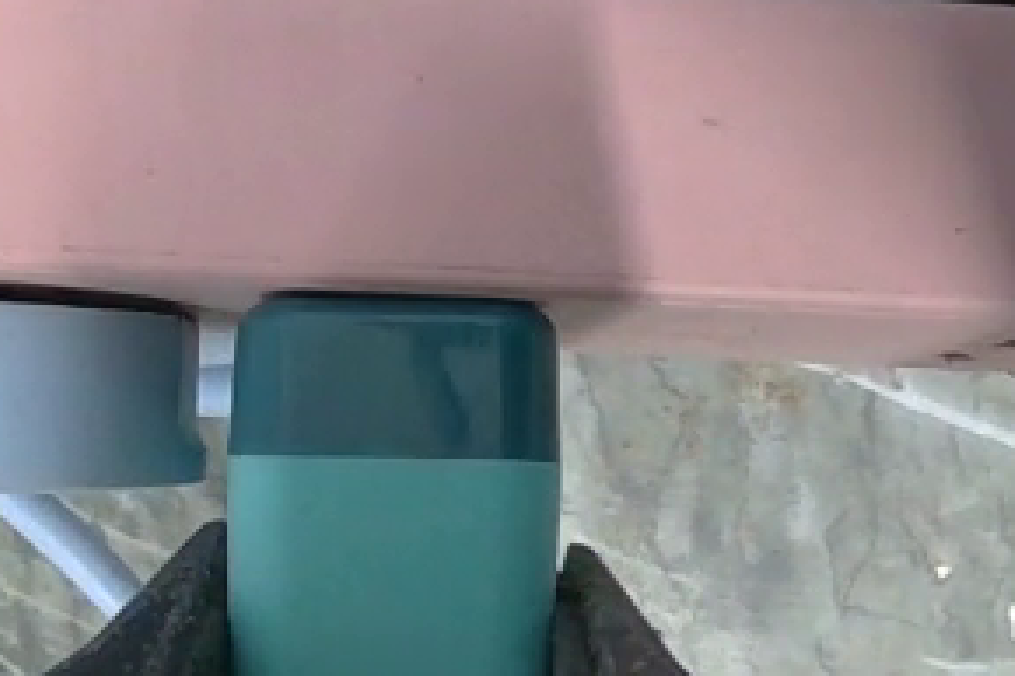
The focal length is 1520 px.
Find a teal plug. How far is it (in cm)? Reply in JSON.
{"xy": [390, 390], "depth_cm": 11.9}
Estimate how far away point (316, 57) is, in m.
0.121
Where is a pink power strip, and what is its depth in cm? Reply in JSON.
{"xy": [855, 180], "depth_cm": 12.2}
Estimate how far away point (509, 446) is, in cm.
11.9
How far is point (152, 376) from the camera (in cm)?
13.0
